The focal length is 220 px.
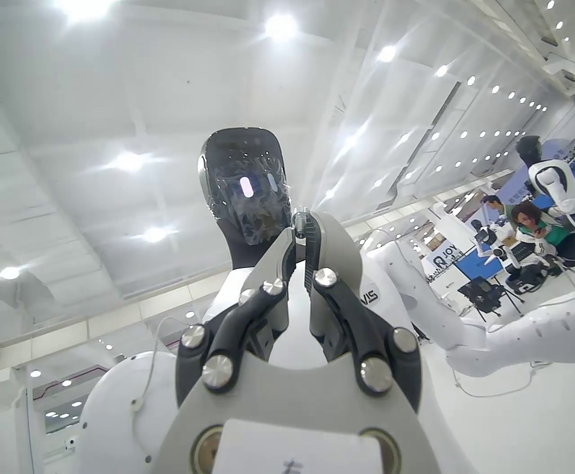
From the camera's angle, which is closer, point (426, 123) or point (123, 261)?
point (123, 261)

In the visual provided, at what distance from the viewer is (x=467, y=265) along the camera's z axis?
14.008ft

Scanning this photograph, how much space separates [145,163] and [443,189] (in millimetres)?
8378

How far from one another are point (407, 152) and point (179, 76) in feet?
17.624

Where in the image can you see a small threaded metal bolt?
(300, 220)

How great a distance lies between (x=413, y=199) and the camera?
23.264 feet

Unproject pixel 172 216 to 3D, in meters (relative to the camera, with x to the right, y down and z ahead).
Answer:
(-2.357, -0.225, 4.086)

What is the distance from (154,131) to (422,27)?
4.805 metres

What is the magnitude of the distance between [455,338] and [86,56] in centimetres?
427.0

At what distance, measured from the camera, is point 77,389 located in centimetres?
398.8

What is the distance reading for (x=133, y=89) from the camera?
2793mm

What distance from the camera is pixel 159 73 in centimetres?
279.3

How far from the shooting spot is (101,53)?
2.393 m

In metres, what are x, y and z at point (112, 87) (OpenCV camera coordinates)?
(-2.475, -1.910, 2.671)

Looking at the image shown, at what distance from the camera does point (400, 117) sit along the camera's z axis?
4.742 m

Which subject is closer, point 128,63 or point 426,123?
point 128,63

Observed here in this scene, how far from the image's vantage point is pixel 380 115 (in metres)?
4.532

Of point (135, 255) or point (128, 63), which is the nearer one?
point (128, 63)
